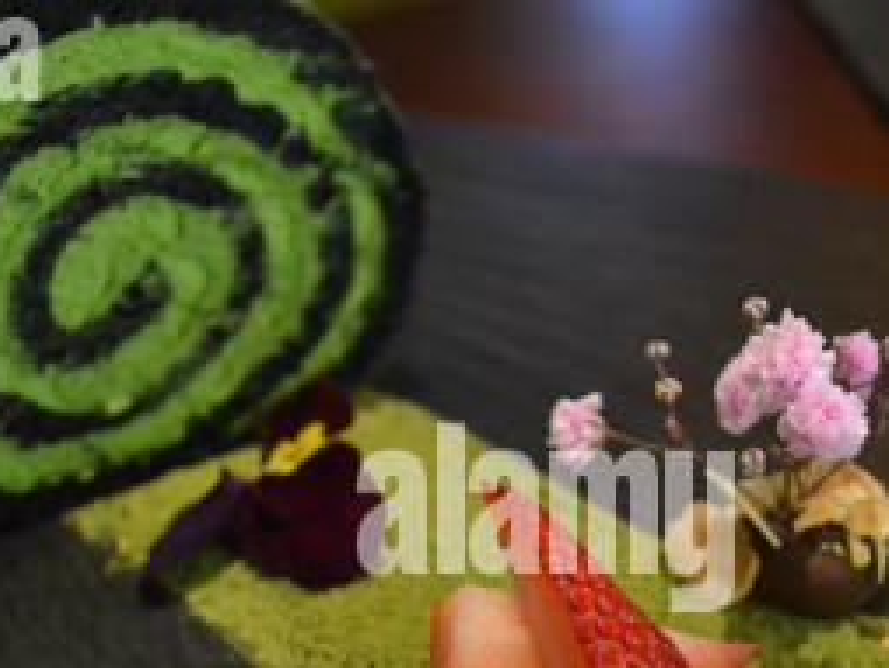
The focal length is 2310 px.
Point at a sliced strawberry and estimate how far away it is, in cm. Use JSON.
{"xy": [509, 648], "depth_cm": 22.2}
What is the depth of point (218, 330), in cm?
27.3
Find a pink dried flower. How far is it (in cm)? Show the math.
Position in the image: (771, 372)
Edge pixels: (719, 417), (820, 334)
Size in the image = sqrt((820 - 719)^2 + (417 - 334)^2) = 131 px
True size ≈ 1.2 cm
Distance = focal length * true size / size in the image = 2310 * 1.2 / 131 = 21.2 cm
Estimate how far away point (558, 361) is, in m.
0.296
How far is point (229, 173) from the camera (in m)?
0.265
